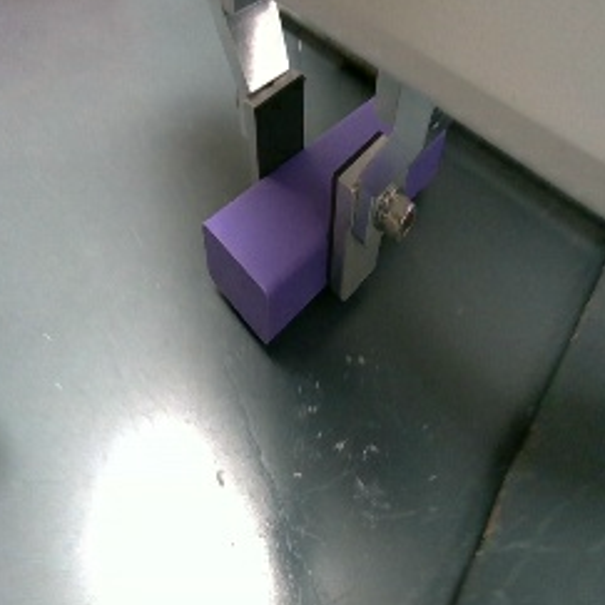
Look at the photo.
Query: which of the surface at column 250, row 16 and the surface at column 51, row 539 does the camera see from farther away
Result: The surface at column 250, row 16.
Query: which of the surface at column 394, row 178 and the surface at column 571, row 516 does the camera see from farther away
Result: The surface at column 394, row 178.
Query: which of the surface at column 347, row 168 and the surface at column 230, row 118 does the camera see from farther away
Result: The surface at column 230, row 118.
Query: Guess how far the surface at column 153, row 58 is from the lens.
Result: 21.6 cm.
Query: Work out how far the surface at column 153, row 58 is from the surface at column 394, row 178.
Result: 16.7 cm.
